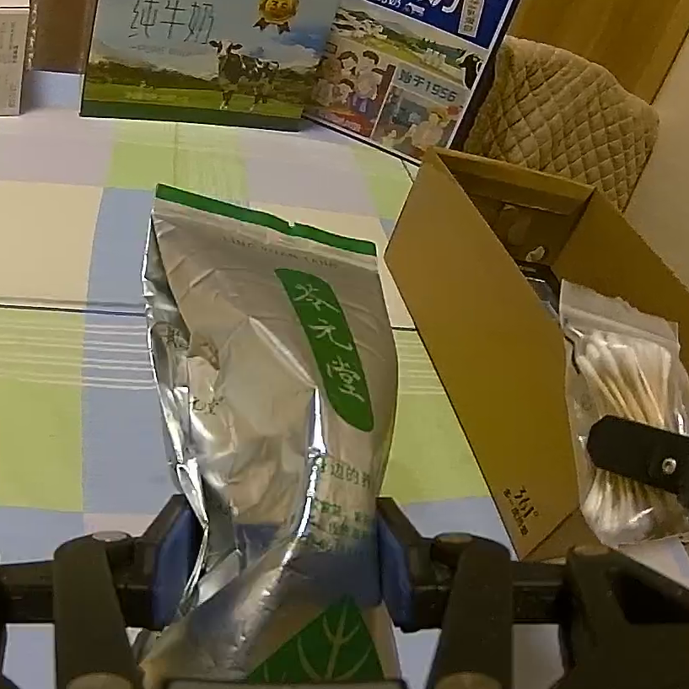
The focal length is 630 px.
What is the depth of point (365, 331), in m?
0.169
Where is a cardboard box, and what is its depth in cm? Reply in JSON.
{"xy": [205, 33], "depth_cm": 63.6}
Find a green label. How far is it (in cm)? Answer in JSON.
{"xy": [317, 307], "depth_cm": 16.6}
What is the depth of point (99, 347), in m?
0.437
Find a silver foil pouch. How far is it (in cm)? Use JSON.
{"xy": [270, 337], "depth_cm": 15.0}
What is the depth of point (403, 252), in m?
0.572
